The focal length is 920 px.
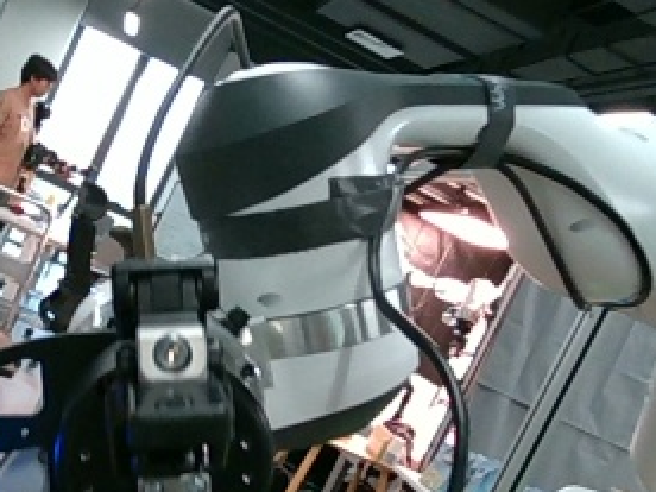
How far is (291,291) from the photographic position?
17.38 inches

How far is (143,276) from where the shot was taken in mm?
289

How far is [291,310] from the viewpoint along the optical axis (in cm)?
44.1

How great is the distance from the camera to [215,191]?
443 millimetres

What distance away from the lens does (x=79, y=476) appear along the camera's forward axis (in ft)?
0.940

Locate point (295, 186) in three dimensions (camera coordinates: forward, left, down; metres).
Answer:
(0.440, 0.016, -0.027)

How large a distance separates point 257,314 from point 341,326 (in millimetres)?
41

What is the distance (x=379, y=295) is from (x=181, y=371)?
196 millimetres

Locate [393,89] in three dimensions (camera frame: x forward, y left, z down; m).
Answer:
(0.484, -0.032, -0.079)

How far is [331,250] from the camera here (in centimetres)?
44.5

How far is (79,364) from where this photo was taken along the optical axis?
300mm

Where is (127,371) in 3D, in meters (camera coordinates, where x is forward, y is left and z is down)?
(0.274, 0.061, 0.038)

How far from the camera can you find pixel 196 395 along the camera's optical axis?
0.862 feet

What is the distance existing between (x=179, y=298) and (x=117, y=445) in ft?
0.162

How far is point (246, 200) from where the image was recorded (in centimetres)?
43.9
